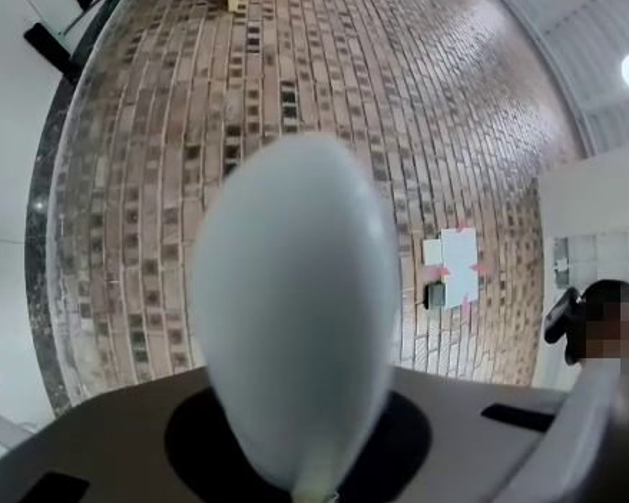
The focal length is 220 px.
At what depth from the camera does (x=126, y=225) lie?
471mm

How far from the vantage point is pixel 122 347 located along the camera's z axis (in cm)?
45.5

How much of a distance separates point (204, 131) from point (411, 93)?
2.738ft

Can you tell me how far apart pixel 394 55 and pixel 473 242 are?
0.896 meters

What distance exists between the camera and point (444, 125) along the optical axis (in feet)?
2.620

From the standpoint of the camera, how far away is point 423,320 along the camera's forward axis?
28.32 inches

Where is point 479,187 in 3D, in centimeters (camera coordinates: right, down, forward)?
(74.1, -27.6, 83.6)

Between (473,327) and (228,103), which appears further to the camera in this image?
(473,327)

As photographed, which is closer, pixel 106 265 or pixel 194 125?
pixel 106 265

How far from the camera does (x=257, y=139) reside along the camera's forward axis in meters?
0.581

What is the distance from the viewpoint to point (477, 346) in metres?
0.809

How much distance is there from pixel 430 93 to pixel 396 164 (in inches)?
18.75

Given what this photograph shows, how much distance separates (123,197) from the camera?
46.8 centimetres

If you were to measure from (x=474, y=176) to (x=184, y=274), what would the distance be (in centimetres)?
117.7

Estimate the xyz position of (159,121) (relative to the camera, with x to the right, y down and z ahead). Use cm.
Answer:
(-46.4, -39.9, 49.6)

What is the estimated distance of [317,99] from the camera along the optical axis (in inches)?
25.16

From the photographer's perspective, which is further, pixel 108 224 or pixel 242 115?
pixel 242 115

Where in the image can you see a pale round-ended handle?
(295, 297)
